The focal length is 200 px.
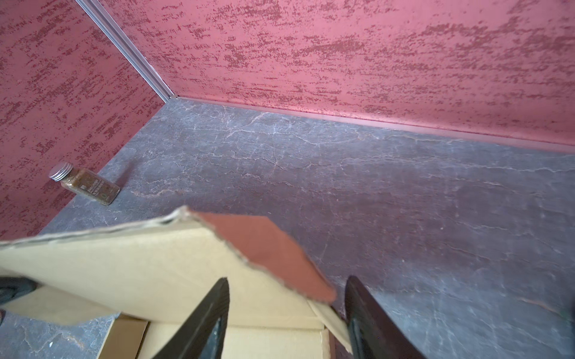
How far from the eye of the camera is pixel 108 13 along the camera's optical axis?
22.16 inches

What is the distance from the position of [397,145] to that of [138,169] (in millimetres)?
616

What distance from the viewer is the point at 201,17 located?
40.6cm

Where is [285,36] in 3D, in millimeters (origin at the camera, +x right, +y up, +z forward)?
(3, 222, 348)

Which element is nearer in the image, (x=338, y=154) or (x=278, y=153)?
(x=338, y=154)

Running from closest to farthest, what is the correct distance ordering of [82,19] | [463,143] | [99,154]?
1. [463,143]
2. [82,19]
3. [99,154]

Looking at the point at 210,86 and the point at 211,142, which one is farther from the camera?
the point at 210,86

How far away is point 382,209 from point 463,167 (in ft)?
0.406

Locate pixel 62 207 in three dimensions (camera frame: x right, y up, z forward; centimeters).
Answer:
(-66.4, -9.3, 60.3)

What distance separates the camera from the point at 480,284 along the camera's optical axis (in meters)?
0.213

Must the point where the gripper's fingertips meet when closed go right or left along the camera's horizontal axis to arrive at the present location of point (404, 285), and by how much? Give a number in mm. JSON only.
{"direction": "right", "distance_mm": 139}

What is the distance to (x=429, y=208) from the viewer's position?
267 mm

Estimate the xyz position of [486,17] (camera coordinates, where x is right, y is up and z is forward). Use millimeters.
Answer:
(216, 157, 215)

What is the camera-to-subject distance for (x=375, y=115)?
1.255ft

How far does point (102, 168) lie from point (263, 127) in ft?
1.717

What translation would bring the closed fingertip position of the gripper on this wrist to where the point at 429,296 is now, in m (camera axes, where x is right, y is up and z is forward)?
(0.160, -0.075, 0.126)

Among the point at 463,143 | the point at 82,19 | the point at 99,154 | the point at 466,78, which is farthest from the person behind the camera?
the point at 99,154

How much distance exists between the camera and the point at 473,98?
0.922ft

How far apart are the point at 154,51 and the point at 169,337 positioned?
68.0 centimetres

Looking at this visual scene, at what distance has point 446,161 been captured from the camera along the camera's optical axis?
292 millimetres

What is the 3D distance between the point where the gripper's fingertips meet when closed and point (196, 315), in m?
0.038

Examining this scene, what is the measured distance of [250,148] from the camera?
443 mm

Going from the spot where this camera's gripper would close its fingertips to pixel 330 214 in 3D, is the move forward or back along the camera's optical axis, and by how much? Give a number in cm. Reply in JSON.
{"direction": "forward", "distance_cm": 21.1}

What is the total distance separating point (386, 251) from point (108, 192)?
1.988 ft

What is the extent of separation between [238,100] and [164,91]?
0.365 m

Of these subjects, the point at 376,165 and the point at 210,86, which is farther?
the point at 210,86

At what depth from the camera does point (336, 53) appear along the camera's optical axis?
32.6 centimetres
